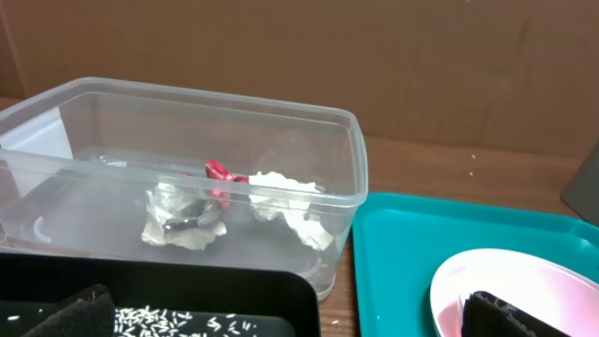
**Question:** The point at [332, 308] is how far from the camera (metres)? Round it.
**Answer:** It's about 0.30m away.

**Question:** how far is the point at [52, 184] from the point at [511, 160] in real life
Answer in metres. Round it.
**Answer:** 0.63m or so.

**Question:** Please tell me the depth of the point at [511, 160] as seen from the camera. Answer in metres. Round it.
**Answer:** Its depth is about 0.60m.

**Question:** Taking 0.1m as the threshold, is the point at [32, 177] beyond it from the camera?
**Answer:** yep

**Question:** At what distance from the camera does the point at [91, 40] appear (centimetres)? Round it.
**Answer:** Estimated at 57cm.

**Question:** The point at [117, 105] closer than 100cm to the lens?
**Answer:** yep

